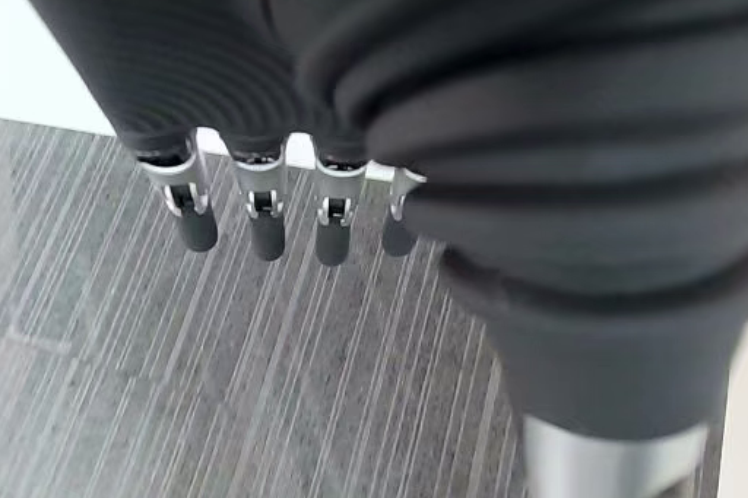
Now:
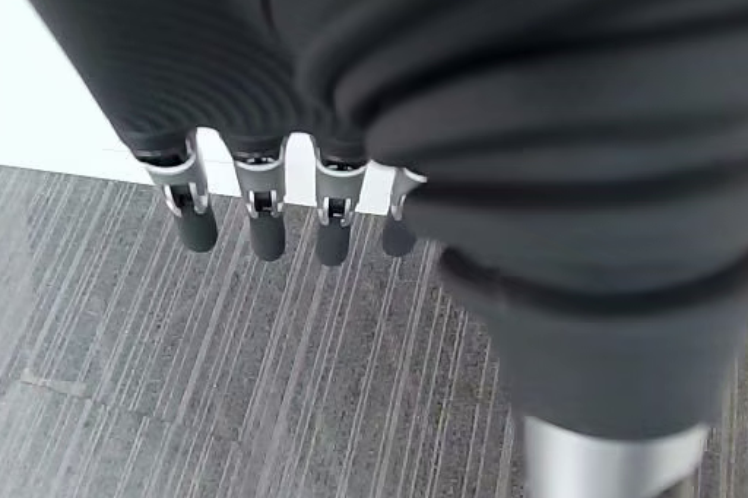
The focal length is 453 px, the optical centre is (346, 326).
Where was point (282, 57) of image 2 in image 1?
on the gripper
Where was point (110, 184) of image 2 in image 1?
[96, 138]
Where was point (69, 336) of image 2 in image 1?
[54, 294]
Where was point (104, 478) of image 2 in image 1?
[90, 435]
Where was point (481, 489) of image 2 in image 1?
[460, 453]
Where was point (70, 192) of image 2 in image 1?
[56, 144]
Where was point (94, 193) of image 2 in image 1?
[80, 147]
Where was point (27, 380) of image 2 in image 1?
[12, 337]
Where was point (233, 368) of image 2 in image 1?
[219, 330]
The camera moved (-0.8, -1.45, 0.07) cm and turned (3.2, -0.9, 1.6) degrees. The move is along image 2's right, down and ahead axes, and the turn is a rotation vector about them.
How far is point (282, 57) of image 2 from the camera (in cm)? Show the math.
Same point in image 1: it moves with the camera, so can't triangulate
Depth by eye ≈ 6.3 cm
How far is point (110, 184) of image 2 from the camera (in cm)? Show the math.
Same point in image 1: (96, 138)
Lens distortion: small
Without the rotation = (96, 138) rotated by (-3.2, 0.9, -1.6) degrees = (106, 175)
Disparity in y = 175 − 184 = -9 px, too small to triangulate
Depth by eye ≈ 85.6 cm
